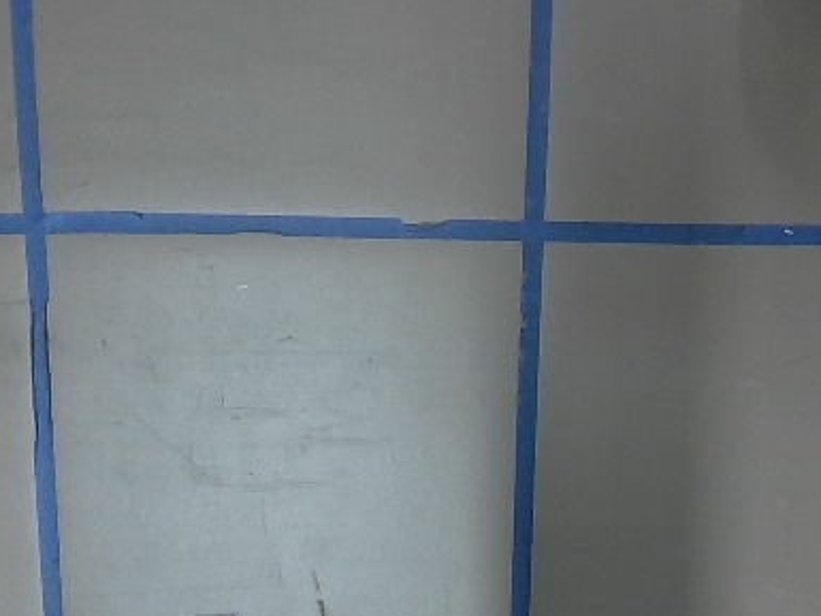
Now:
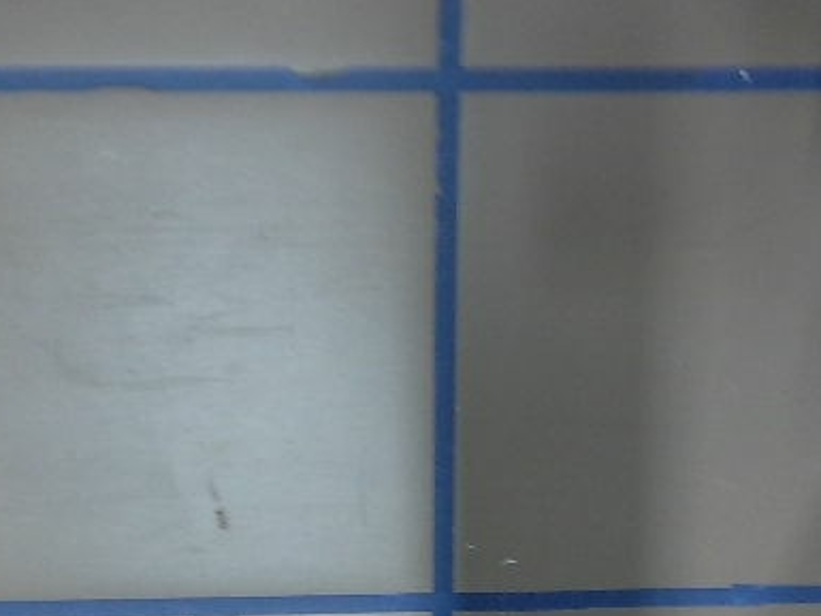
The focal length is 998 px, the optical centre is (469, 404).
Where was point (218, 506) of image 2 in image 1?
[320, 596]
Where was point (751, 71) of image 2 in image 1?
[794, 228]
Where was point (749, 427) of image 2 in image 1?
[794, 537]
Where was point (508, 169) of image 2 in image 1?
[584, 307]
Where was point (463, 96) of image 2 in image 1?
[546, 246]
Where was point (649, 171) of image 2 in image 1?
[706, 311]
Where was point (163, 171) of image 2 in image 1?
[289, 304]
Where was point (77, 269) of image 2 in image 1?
[210, 385]
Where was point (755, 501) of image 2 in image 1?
[801, 606]
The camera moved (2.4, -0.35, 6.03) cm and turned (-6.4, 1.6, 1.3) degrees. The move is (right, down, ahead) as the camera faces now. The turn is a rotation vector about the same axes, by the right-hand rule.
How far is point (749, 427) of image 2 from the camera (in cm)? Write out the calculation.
In image 1: (794, 537)
Lens distortion: small
Corrected for the turn = (794, 537) rotated by (6.4, -1.6, -1.3) degrees = (763, 417)
Parallax in x = 763 - 749 = 14 px
Pixels from centre = 763 - 469 = 294 px
Depth = (focal length · move right - pixels from centre · move ahead) / parallax = (998 · 2.4 - 294 · 6.03) / 14 = (2395.2 - 1772.82) / 14 = 622.38 / 14 = 44.5 cm
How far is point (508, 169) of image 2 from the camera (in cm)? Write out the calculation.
In image 1: (584, 307)
Lens distortion: small
Corrected for the turn = (584, 307) rotated by (6.4, -1.6, -1.3) degrees = (554, 191)
Parallax in x = 554 - 508 = 46 px
Pixels from centre = 554 - 469 = 85 px
Depth = (focal length · move right - pixels from centre · move ahead) / parallax = (998 · 2.4 - 85 · 6.03) / 46 = (2395.2 - 512.55) / 46 = 1882.65 / 46 = 40.9 cm
